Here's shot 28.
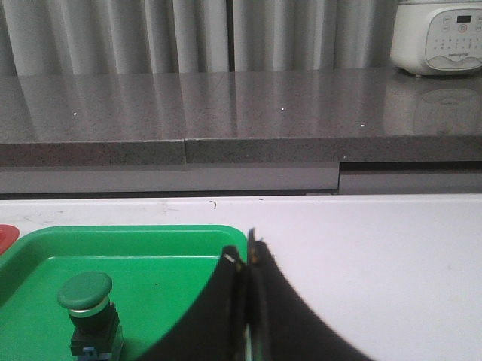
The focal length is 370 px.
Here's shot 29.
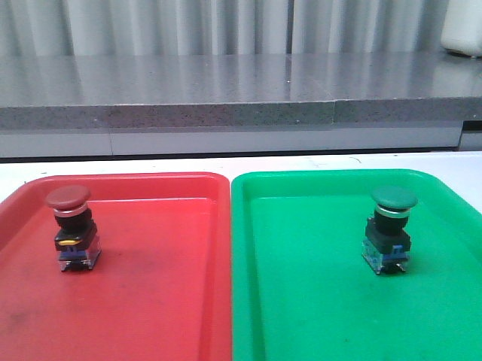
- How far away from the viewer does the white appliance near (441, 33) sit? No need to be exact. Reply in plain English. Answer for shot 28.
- The image puts the white appliance near (441, 33) at a depth of 83 cm.
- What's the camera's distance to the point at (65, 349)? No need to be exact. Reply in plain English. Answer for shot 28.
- From where the picture was taken, the point at (65, 349) is about 32 cm away.
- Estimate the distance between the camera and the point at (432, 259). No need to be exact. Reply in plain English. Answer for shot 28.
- Relative to the camera, the point at (432, 259) sits at a depth of 41 cm.
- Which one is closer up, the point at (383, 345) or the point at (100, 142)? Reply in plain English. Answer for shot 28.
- Between the point at (100, 142) and the point at (383, 345), the nearer to the camera turns out to be the point at (383, 345).
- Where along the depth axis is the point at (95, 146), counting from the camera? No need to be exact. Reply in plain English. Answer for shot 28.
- The range from the camera to the point at (95, 146) is 53 cm.
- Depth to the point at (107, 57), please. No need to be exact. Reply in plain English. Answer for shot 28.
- The estimated depth of the point at (107, 57) from the camera is 113 cm.
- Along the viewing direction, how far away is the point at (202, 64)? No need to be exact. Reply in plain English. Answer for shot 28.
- The z-distance from the camera to the point at (202, 64) is 114 cm.
